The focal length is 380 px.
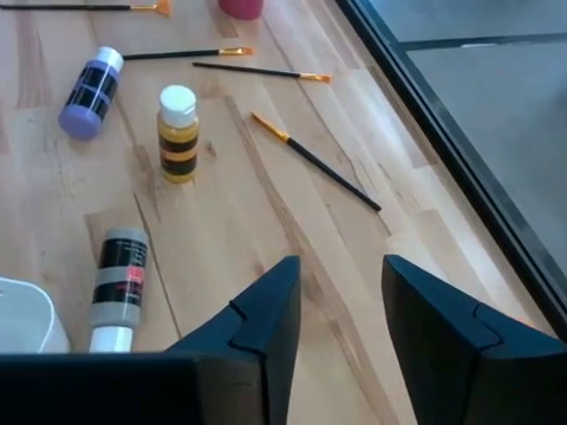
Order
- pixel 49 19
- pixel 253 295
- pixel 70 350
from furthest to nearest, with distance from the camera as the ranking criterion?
pixel 49 19
pixel 70 350
pixel 253 295

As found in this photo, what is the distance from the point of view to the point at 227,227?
370mm

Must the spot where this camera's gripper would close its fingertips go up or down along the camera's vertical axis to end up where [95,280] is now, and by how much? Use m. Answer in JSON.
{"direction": "down", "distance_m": 0.033}

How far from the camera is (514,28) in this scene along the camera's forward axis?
94.31 inches

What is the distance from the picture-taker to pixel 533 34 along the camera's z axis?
2421mm

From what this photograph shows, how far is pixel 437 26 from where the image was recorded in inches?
86.91

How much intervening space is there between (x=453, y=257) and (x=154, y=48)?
1.365 feet

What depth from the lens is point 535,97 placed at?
2083 mm

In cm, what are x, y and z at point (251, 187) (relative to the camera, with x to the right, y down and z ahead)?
(-3.2, -2.6, 39.7)

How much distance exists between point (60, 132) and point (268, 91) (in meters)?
0.223

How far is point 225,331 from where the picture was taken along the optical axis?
0.065 meters

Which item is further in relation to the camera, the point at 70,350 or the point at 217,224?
the point at 217,224

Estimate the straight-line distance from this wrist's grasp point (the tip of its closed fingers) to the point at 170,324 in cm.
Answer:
24.8

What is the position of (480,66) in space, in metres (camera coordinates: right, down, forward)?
(1.124, -0.835, 2.100)

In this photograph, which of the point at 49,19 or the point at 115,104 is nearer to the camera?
the point at 115,104

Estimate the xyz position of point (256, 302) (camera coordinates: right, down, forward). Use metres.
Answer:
(-0.005, 0.018, 0.076)

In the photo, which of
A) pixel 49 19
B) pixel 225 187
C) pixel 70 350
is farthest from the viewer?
pixel 49 19

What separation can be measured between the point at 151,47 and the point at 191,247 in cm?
25.6

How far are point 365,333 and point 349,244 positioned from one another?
88 mm

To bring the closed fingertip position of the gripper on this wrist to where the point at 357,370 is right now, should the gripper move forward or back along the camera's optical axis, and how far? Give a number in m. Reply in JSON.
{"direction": "forward", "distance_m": 0.223}

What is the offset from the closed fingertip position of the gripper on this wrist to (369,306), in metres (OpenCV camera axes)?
(0.063, 0.072, 0.254)

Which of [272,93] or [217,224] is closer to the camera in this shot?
[217,224]

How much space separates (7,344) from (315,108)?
1.219ft

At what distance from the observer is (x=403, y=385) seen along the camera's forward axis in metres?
0.332

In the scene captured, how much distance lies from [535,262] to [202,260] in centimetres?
36.3

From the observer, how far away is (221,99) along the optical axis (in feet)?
1.457

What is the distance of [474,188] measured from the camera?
1.468 ft
